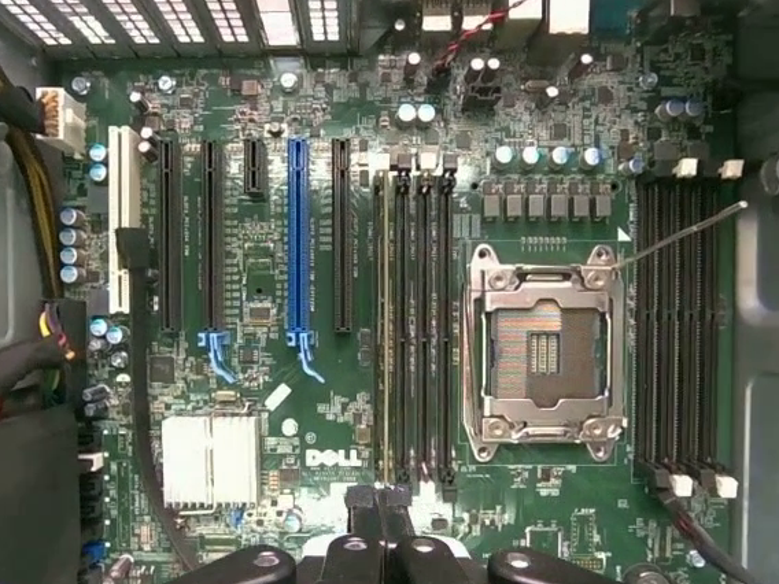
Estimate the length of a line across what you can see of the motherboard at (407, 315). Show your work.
Actual size ~ 30.3 cm
Edges: (94, 317), (729, 313)
Size in pixels = sqrt((729 - 94)**2 + (317 - 313)**2) = 635 px
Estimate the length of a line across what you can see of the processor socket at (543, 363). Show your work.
Actual size ~ 8.2 cm
Edges: (543, 266), (543, 442)
Size in pixels = 442 - 266 = 176 px
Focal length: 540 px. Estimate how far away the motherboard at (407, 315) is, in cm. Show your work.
Distance from the camera = focal length * actual size / size in pixels = 540 * 30.3 / 635 = 25.8 cm
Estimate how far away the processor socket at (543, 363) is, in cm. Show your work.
Distance from the camera = focal length * actual size / size in pixels = 540 * 8.2 / 176 = 25.2 cm
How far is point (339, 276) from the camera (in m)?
0.254
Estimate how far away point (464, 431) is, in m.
0.257
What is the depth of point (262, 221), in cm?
25.8
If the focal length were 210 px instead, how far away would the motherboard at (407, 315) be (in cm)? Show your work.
Distance from the camera = focal length * actual size / size in pixels = 210 * 30.3 / 635 = 10.0 cm
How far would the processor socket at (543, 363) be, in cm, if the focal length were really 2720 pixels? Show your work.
Distance from the camera = focal length * actual size / size in pixels = 2720 * 8.2 / 176 = 126.7 cm
